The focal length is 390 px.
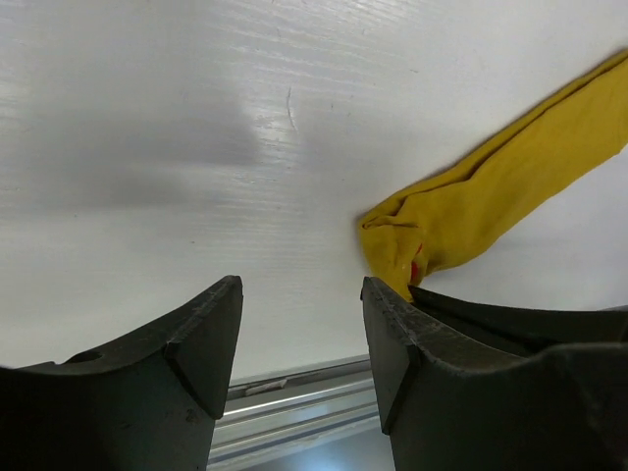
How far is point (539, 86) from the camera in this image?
225 millimetres

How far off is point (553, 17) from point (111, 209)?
9.39 inches

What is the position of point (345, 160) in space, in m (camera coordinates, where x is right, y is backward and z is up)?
(0.015, -0.197, 0.041)

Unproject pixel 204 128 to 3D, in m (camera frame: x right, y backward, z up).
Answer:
(-0.046, -0.157, 0.046)

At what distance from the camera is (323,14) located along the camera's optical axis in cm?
15.1

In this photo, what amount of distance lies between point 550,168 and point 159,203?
255 mm

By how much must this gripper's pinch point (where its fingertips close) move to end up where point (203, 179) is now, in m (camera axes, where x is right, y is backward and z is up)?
(-0.044, -0.020, 0.044)

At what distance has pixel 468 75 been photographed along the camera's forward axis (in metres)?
0.198

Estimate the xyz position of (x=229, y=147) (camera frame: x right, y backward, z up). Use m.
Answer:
(-0.038, -0.166, 0.041)

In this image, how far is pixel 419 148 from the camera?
0.700 feet

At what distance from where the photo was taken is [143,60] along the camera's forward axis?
0.134 m

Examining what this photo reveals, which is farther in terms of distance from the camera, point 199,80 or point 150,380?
point 199,80

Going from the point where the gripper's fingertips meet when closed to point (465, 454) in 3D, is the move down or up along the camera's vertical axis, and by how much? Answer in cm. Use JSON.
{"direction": "down", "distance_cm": 1.7}

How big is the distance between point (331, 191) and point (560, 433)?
174mm

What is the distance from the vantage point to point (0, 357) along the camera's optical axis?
17.6 cm

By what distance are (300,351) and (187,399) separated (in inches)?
7.47

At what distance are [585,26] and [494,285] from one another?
20.8 cm

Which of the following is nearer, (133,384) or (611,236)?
(133,384)

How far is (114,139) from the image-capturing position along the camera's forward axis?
0.145 metres

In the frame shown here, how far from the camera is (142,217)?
0.549ft

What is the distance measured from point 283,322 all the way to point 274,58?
159 millimetres

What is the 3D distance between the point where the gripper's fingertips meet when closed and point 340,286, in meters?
0.107

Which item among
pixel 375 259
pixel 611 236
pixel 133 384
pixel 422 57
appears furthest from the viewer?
pixel 611 236

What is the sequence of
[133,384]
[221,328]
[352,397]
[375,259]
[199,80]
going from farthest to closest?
[352,397]
[375,259]
[199,80]
[221,328]
[133,384]

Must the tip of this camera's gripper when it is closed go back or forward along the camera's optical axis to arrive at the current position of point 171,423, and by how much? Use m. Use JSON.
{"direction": "back", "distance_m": 0.069}

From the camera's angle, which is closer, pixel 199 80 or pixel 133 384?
pixel 133 384

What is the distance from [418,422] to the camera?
0.075 meters
